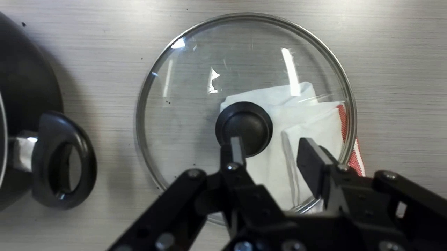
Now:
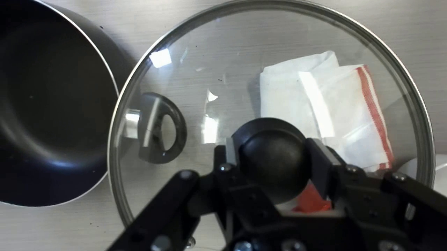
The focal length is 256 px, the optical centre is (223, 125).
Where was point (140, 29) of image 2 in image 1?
[72, 31]
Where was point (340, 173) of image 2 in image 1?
on the gripper
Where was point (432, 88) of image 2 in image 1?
[417, 134]
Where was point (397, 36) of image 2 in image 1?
[379, 70]
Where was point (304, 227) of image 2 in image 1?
on the gripper
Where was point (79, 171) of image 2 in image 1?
out of view
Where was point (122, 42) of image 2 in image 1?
[48, 45]
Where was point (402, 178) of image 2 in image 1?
on the gripper
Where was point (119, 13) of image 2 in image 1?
[47, 10]
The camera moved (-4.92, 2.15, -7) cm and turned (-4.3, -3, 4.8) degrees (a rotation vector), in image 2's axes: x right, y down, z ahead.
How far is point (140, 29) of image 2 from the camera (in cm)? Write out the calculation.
Same point in image 1: (72, 31)
Lens distortion: small
With the camera's turn undone = (72, 31) rotated by (4.3, 3, -4.8) degrees = (78, 24)
Disparity in x = 78 − 140 = -62 px
Pixels from centre = 78 − 223 = -145 px
Depth = (focal length × move right − pixels from centre × move ahead) / disparity = (256 × (-4.92) − (-145) × (-7)) / (-62) = (-1259.52 − 1015) / (-62) = -2274.52 / (-62) = 36.7 cm
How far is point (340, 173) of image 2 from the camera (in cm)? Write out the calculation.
Same point in image 1: it moves with the camera, so can't triangulate
Depth by eye ≈ 12.2 cm
